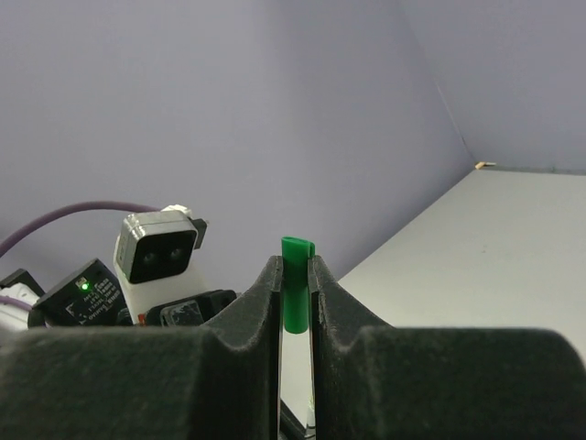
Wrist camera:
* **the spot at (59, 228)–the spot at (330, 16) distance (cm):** 65.1
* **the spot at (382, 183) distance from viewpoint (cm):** 81.3
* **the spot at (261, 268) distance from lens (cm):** 77.1
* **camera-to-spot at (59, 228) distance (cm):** 63.6
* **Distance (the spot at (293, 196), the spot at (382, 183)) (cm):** 21.0
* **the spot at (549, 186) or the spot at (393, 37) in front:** spot at (549, 186)
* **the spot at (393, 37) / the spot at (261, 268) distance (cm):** 56.2
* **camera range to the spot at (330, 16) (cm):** 70.7
